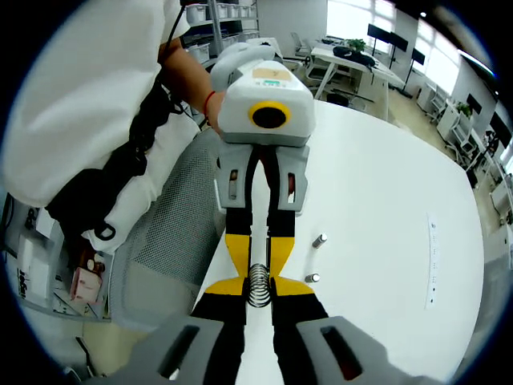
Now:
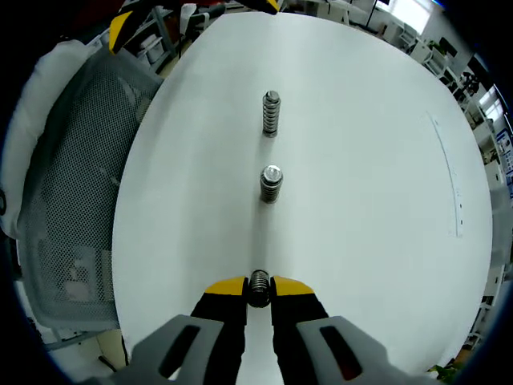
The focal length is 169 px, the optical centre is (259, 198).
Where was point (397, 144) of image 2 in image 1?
[387, 253]
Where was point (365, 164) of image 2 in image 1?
[361, 267]
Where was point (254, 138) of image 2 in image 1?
[307, 246]
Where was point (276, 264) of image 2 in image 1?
hidden
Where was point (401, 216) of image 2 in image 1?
[376, 295]
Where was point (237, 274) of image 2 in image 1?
hidden
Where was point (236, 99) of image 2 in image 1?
[300, 216]
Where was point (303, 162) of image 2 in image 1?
[328, 264]
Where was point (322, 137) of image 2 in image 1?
[342, 250]
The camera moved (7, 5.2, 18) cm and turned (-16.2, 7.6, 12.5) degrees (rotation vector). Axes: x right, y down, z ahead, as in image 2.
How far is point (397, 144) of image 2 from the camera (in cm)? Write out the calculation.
In image 1: (387, 253)
Lens distortion: too large to triangulate
Depth ~ 18.0 cm
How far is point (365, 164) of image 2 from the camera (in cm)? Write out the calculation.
In image 1: (361, 267)
Lens distortion: too large to triangulate
Depth ~ 17.3 cm
